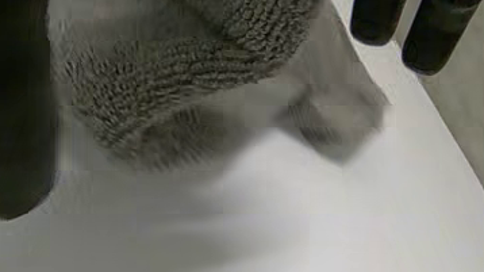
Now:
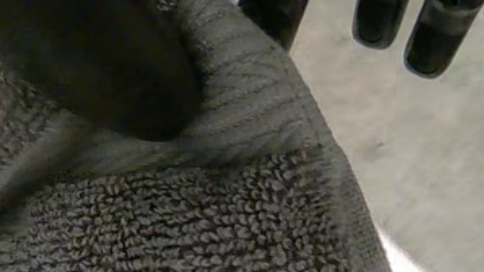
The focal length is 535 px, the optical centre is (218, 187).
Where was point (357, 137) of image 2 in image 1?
out of view
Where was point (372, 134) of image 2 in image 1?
out of view
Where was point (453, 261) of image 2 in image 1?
out of view
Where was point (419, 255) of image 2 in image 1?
out of view
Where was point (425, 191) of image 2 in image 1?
out of view
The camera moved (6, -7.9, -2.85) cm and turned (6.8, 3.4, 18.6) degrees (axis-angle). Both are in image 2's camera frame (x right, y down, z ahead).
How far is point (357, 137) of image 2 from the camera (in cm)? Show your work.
Match in image 1: out of view, so can't triangulate
Estimated depth ≈ 66.4 cm
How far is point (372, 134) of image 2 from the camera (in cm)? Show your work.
Match in image 1: out of view, so can't triangulate
Estimated depth ≈ 65.3 cm
